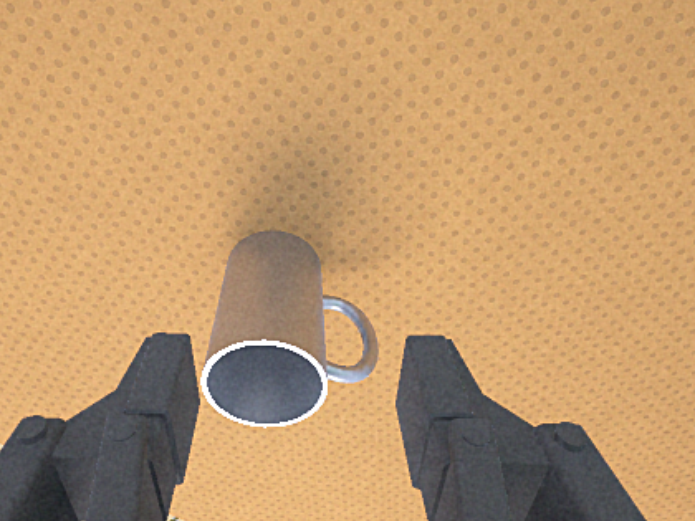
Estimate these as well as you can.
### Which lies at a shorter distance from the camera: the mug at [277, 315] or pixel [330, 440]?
the mug at [277, 315]

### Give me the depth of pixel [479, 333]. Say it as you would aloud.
forty-one centimetres

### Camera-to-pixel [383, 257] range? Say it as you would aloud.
thirty-six centimetres

